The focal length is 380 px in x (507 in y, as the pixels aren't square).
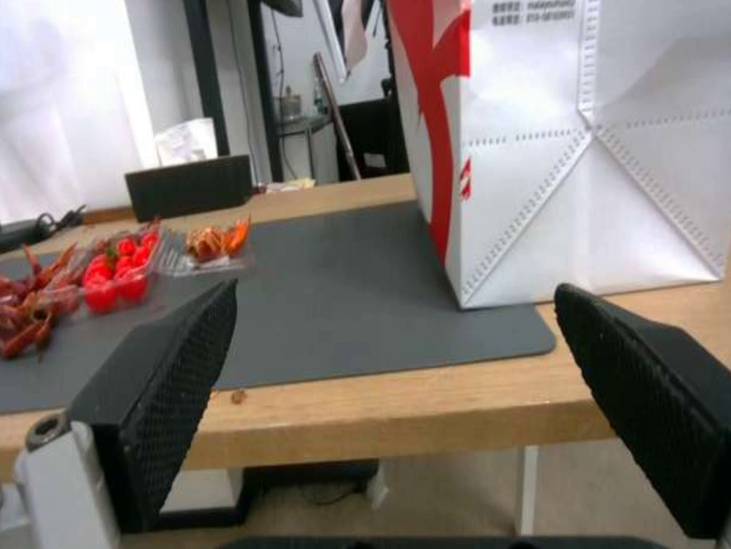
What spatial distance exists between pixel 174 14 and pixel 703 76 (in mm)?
1055

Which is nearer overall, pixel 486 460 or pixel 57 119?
pixel 57 119

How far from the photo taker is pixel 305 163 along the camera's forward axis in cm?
195.8

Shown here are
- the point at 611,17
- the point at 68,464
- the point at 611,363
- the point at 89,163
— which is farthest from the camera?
the point at 89,163

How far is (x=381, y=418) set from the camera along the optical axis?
222mm

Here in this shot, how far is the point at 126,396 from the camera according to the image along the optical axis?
7.3 cm

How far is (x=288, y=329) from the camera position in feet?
1.062

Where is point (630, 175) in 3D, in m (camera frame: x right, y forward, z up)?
(0.193, 0.276, 0.054)

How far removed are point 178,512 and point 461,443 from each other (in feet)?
4.070

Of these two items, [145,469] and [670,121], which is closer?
[145,469]

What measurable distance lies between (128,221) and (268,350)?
0.708 m

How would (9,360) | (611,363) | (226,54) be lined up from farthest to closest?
1. (226,54)
2. (9,360)
3. (611,363)

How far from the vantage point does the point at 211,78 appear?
3.115 feet

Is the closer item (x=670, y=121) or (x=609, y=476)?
(x=670, y=121)

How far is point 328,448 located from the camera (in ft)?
0.752

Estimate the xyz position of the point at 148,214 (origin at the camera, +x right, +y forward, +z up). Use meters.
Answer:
(-0.452, 0.789, 0.094)

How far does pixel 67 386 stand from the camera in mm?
291

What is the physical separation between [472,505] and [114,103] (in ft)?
3.924

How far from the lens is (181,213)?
2.609 ft

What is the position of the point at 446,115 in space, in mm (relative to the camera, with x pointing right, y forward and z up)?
(62, 292, 91)

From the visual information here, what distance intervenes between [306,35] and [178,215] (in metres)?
2.149

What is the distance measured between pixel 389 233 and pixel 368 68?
7.931ft

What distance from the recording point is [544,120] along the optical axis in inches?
10.57
